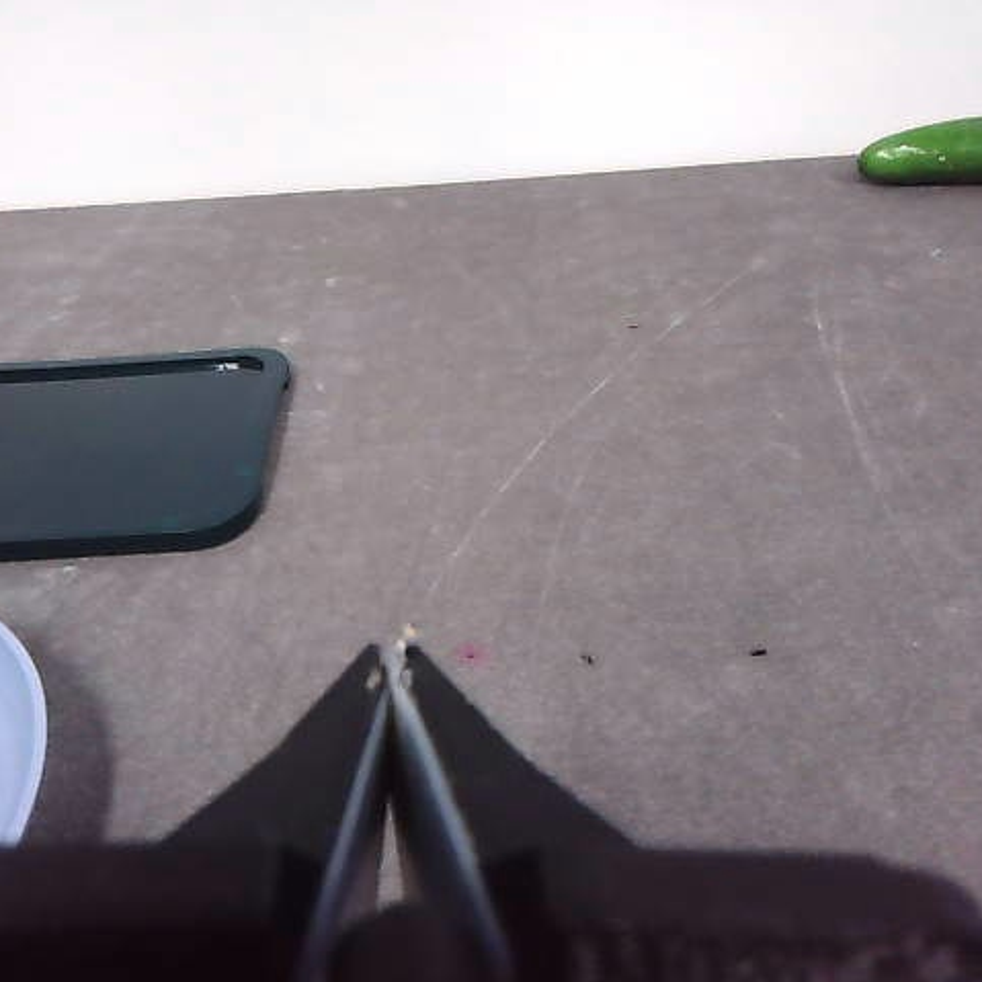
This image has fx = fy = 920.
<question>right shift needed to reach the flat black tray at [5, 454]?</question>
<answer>No</answer>
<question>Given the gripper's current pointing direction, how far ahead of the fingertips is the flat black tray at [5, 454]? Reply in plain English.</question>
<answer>Moving straight along its axis, the tool tip reaches the level of the flat black tray at [5, 454] after 0.277 m.</answer>
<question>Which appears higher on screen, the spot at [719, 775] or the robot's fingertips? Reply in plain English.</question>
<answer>In the picture, the robot's fingertips appear higher than the spot at [719, 775].</answer>
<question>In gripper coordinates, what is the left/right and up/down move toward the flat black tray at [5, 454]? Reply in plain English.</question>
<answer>The sideways and vertical offset from the gripper's axis to the flat black tray at [5, 454] is 0.172 m to the left and 0.063 m down.</answer>
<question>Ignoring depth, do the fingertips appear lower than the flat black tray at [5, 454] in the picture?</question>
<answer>Yes.</answer>
